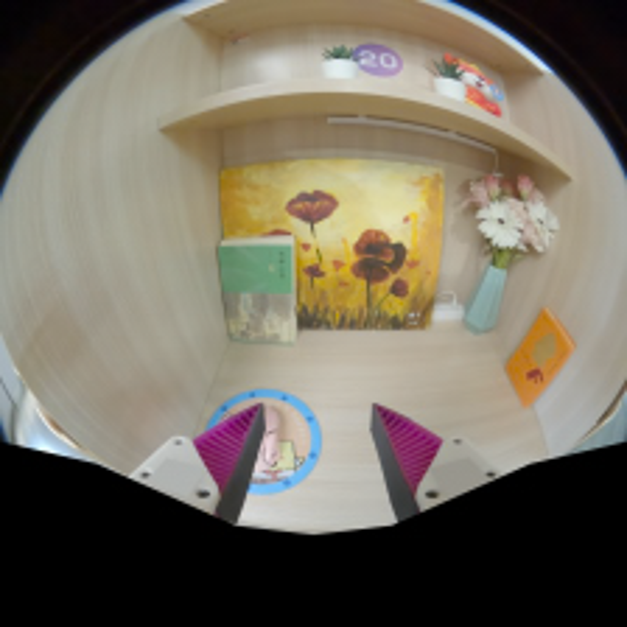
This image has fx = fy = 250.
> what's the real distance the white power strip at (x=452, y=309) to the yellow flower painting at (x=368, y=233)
332 millimeters.
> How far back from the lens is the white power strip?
605 millimeters.
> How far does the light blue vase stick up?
186 millimeters.
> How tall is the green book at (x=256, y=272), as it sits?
232 millimeters.
